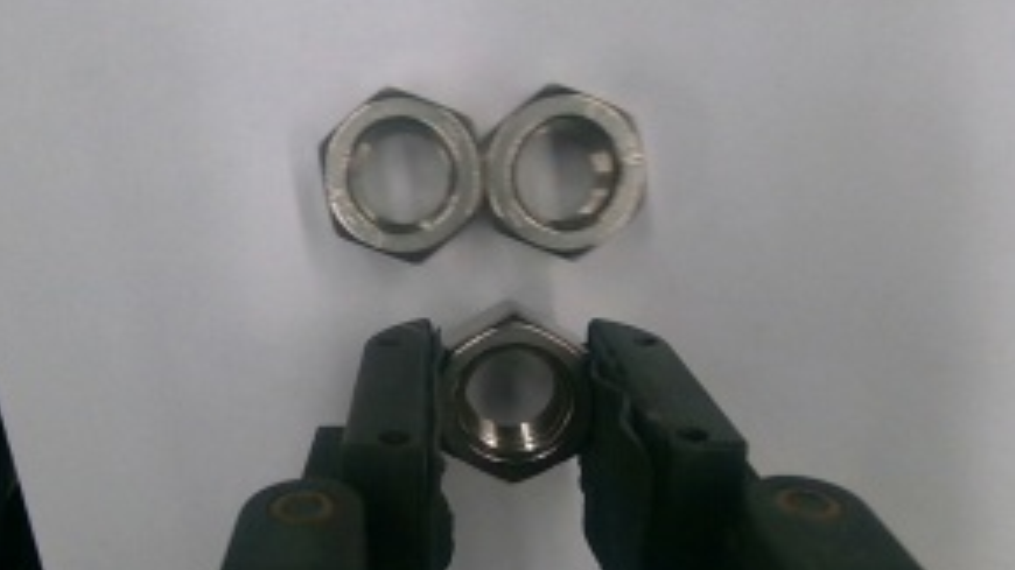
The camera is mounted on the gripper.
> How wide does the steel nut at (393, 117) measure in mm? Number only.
23
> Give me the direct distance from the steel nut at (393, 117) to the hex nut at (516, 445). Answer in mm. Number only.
46
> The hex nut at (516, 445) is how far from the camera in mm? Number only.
97
